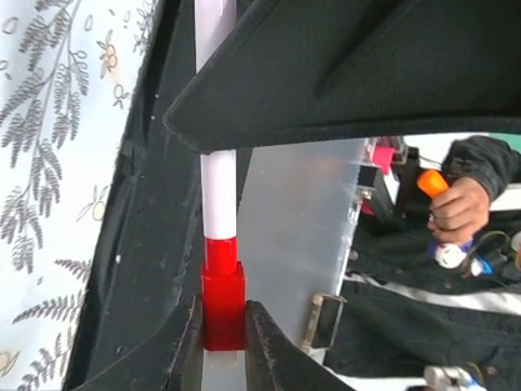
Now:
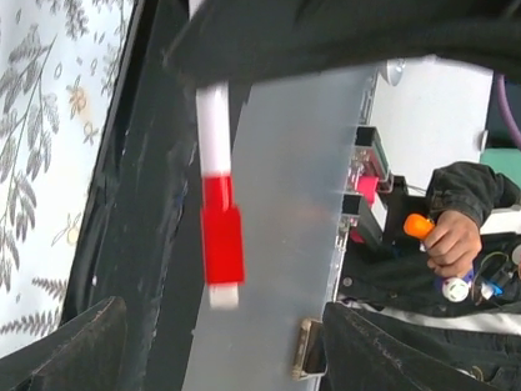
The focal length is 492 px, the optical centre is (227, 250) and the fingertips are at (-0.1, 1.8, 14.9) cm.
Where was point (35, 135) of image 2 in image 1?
[62, 97]
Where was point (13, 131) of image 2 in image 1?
[38, 93]
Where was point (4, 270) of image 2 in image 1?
[26, 250]
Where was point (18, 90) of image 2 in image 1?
[44, 44]
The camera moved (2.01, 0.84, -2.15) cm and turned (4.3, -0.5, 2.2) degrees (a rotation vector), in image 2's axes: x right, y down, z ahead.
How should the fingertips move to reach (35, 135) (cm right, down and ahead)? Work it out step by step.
Same point in image 1: (62, 97)
Lens distortion: small
Without the rotation = (62, 97) rotated by (-4.3, 0.5, -2.2) degrees = (65, 143)
Disparity in x = 65 − 35 = 30 px
Pixels from centre = 65 − 227 = -162 px
Depth = (focal length × move right − pixels from centre × move ahead) / disparity = (492 × 2.01 − (-162) × (-2.15)) / 30 = (988.92 − 348.3) / 30 = 640.62 / 30 = 21.4 cm
Right of the camera = (x − centre x) × depth / focal length = (35 − 227) × 21.4 / 492 = -8.4 cm
Down from the camera = (y − centre y) × depth / focal length = (135 − 250) × 21.4 / 492 = -5.0 cm
From the fingertips = (right, down, depth) − fingertips = (-8.4, -5.0, 21.4) − (-0.1, 1.8, 14.9) = (-8.3, -6.8, 6.5) cm
Would closing now pinch that exact spot? no
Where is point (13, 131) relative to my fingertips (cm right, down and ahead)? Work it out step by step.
Same point in image 1: (38, 93)
Lens distortion: small
Without the rotation = (38, 93) rotated by (-4.3, 0.5, -2.2) degrees = (42, 140)
Disparity in x = 42 − 13 = 29 px
Pixels from centre = 42 − 227 = -185 px
Depth = (focal length × move right − pixels from centre × move ahead) / disparity = (492 × 2.01 − (-185) × (-2.15)) / 29 = (988.92 − 397.75) / 29 = 591.17 / 29 = 20.4 cm
Right of the camera = (x − centre x) × depth / focal length = (13 − 227) × 20.4 / 492 = -8.9 cm
Down from the camera = (y − centre y) × depth / focal length = (131 − 250) × 20.4 / 492 = -4.9 cm
From the fingertips = (right, down, depth) − fingertips = (-8.9, -4.9, 20.4) − (-0.1, 1.8, 14.9) = (-8.8, -6.7, 5.5) cm
Would closing now pinch that exact spot? no
